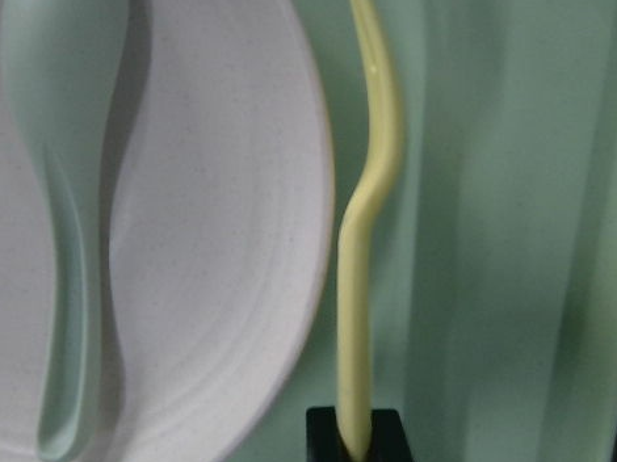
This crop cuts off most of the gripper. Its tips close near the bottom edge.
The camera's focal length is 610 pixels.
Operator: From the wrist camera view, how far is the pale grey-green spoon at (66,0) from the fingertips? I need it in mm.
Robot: 142 mm
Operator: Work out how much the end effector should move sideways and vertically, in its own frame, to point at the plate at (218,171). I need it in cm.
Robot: left by 4 cm, up by 7 cm
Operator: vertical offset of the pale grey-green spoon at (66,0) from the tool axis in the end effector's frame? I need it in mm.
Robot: up by 118 mm
